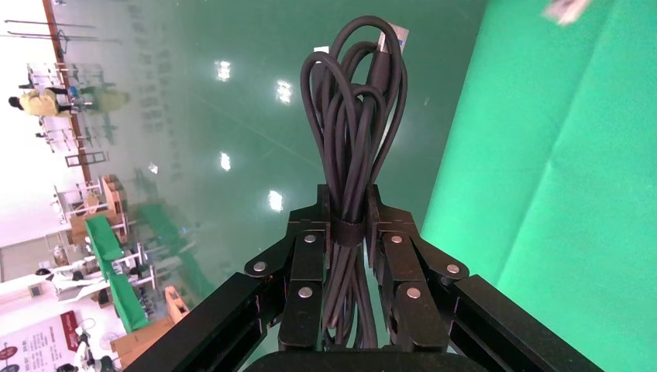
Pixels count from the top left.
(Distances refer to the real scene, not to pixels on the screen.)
The distance of point (514,187) from point (558,115) is about 0.079 metres.
The scene depth at point (514,187) is 0.343 metres.
The distance from the camera to point (549,214) is 0.327 metres.
Point (401,288) is at a depth of 0.096 metres.
Comparing point (540,150) with point (417,304), the object at greater depth is point (540,150).
The distance from point (540,150) to point (401,288) is 0.295 metres.
Going straight from point (417,304) to point (439,346) covers 0.014 metres.
From the lens, point (439,346) is about 0.078 metres away.
